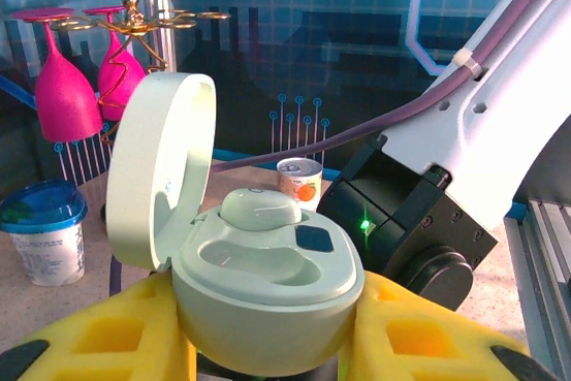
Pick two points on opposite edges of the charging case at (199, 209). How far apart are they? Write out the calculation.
Real span ≈ 5.6 cm
Edge pixels: (122, 121), (329, 358)
Apparent span = √((329 - 122)² + (358 - 121)²) = 315 px
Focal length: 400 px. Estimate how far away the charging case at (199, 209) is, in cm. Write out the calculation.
Depth = focal length × real span / apparent span = 400 × 5.6 / 315 = 7.1 cm
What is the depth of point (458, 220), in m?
0.187
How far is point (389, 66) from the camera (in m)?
0.698
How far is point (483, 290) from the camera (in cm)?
48.0
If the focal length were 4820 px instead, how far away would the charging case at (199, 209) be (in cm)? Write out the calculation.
Depth = focal length × real span / apparent span = 4820 × 5.6 / 315 = 85.7 cm
